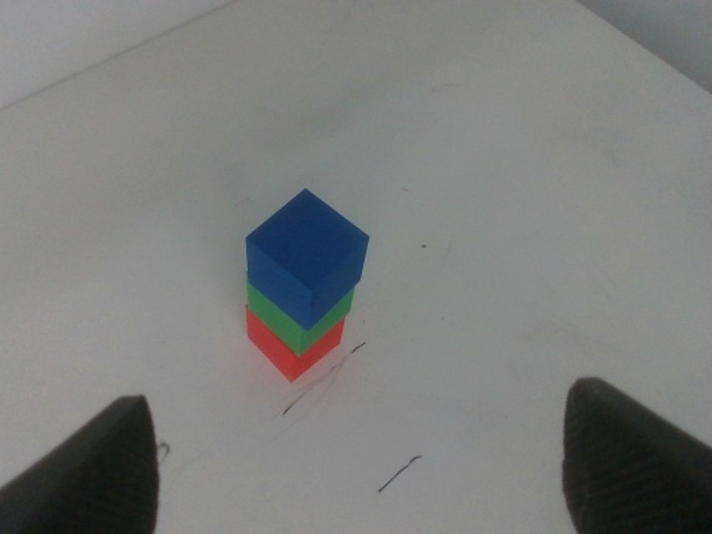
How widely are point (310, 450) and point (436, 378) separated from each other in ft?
0.349

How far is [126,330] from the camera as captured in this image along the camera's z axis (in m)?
0.501

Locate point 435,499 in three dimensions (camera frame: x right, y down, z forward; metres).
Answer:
(0.053, 0.155, 0.448)

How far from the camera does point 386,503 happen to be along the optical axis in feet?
1.458

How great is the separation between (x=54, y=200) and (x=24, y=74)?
0.125 metres

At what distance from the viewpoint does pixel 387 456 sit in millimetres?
461

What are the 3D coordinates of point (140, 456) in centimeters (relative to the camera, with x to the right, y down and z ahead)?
(-3.5, 3.1, 10.9)

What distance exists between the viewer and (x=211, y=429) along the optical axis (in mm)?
463

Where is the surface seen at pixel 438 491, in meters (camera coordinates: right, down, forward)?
(0.055, 0.151, 0.451)

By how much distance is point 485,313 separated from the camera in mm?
528

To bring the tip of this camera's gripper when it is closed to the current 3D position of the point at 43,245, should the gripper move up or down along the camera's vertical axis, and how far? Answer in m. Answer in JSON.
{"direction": "up", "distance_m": 0.046}

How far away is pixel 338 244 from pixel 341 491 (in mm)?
172

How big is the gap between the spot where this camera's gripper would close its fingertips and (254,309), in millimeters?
336

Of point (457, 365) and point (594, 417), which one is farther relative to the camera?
point (457, 365)

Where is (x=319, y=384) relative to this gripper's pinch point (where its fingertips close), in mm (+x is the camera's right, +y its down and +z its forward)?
(-29, 57, 368)

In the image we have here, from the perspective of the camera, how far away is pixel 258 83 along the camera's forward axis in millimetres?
650

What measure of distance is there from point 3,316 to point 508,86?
19.54 inches

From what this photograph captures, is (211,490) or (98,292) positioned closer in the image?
(211,490)

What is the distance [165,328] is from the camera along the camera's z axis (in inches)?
19.81

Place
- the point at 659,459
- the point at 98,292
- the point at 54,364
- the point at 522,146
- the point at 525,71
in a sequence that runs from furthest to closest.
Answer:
1. the point at 525,71
2. the point at 522,146
3. the point at 98,292
4. the point at 54,364
5. the point at 659,459

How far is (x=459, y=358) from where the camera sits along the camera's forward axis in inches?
19.89

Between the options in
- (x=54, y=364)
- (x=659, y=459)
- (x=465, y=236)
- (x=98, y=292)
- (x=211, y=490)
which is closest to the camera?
(x=659, y=459)

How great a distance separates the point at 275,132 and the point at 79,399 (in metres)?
0.288

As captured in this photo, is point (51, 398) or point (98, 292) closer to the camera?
point (51, 398)

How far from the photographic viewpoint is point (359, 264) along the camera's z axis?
412mm

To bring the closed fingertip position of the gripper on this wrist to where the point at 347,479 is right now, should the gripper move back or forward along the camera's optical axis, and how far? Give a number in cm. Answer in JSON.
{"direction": "forward", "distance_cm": 33.2}

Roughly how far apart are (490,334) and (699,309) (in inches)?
6.88
